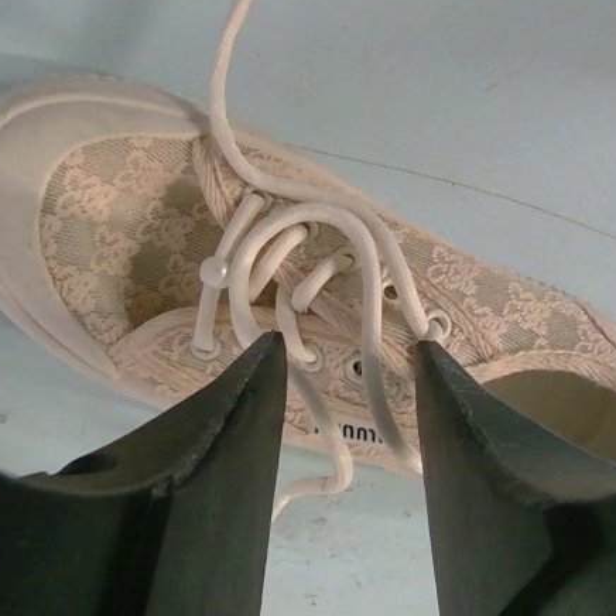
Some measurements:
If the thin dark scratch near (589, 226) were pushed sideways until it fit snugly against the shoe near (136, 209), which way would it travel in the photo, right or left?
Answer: Left
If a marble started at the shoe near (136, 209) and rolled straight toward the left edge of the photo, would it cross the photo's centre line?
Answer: No
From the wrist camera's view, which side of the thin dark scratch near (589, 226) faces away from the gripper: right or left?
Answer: Right
